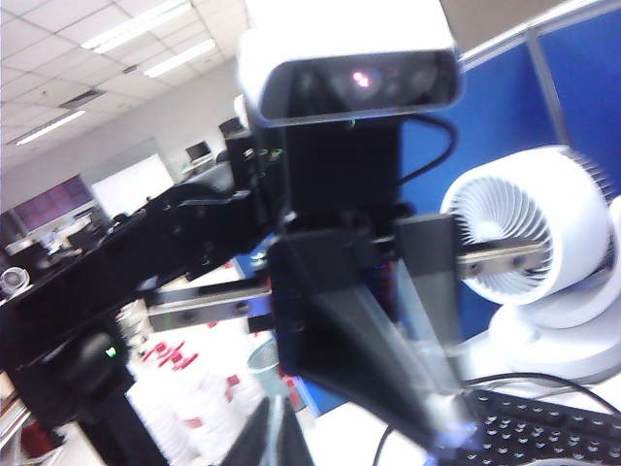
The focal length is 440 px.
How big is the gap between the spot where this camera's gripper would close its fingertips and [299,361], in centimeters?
7.3

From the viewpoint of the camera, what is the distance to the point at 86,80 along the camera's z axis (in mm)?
4614

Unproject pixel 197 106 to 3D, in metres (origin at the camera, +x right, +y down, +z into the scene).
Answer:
(-1.476, -1.558, 5.506)

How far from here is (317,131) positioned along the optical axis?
0.165 m

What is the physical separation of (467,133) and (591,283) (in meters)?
0.286

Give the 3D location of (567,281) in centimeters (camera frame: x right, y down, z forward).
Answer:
(31.8, 6.3, 56.3)

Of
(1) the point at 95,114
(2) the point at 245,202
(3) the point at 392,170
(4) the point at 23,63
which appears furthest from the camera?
(1) the point at 95,114

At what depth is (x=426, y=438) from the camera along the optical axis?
11.3 centimetres

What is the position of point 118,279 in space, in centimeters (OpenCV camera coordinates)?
(-14.0, 3.4, 31.5)

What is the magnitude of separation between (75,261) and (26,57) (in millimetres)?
4319

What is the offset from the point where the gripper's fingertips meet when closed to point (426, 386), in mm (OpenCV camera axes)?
(38, 3, 20)

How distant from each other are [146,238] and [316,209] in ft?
0.514

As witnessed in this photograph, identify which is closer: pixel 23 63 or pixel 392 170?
pixel 392 170

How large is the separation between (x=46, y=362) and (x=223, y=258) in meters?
0.217

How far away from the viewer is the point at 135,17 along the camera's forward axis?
150.17 inches

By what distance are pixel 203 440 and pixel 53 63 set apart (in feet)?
12.202

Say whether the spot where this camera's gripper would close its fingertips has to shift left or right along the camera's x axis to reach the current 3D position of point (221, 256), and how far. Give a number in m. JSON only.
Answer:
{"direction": "left", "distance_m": 0.049}

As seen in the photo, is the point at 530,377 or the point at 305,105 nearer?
the point at 305,105

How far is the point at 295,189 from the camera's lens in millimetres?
176

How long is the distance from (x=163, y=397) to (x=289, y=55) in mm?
1964

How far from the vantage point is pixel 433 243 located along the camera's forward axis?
159mm

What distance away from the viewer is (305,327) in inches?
6.53

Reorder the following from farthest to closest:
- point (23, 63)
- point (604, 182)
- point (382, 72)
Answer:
point (23, 63), point (604, 182), point (382, 72)

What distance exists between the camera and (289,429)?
0.275 ft

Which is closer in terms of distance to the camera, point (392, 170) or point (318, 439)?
point (392, 170)

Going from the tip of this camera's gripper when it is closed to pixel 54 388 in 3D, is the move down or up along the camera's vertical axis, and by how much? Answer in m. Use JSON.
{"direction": "down", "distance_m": 0.095}

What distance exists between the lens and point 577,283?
633mm
